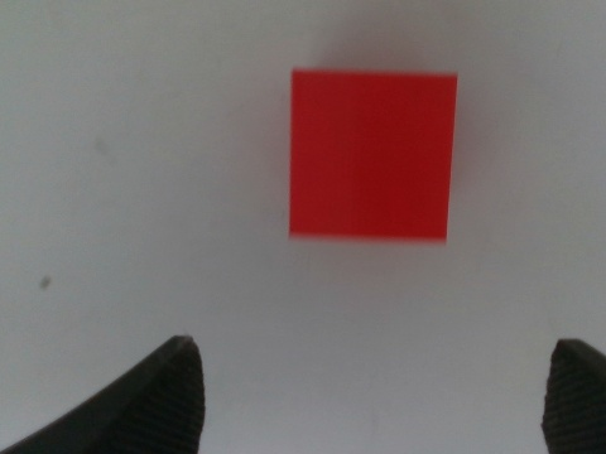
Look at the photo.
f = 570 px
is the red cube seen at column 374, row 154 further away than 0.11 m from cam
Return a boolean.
true
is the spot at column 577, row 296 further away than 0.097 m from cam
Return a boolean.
true
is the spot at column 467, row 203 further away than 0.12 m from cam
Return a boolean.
true
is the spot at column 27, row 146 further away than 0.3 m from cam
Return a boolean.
false
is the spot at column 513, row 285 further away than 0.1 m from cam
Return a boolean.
true
